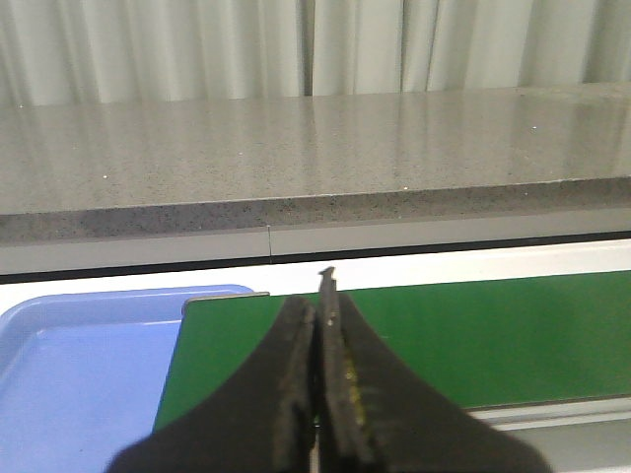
The distance between the lens and the point at (162, 366) is 0.465 m.
The distance between the lens and the point at (130, 285) is 0.594 m.
The distance from the camera to the point at (510, 15) is 1.109 m.
Measured point to point, the point at (162, 366) and the point at (126, 394) are 0.041 m apart.
The distance between the lens and the point at (126, 394) is 0.435 m.
